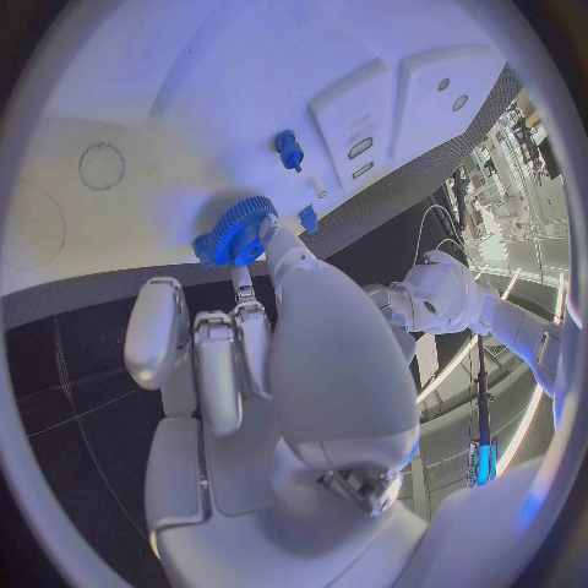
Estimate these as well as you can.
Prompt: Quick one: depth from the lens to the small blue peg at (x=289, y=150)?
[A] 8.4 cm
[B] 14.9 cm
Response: [A] 8.4 cm

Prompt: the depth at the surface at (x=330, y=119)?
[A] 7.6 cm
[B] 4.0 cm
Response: [A] 7.6 cm

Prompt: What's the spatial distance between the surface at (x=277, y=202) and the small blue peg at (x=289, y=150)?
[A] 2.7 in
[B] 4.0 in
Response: [A] 2.7 in

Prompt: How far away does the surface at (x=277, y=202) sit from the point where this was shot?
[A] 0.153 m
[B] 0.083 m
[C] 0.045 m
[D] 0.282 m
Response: [A] 0.153 m

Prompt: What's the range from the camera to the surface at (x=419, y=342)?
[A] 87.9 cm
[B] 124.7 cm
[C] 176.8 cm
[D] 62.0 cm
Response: [A] 87.9 cm

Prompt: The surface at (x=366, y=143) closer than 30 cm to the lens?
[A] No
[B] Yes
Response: [B] Yes

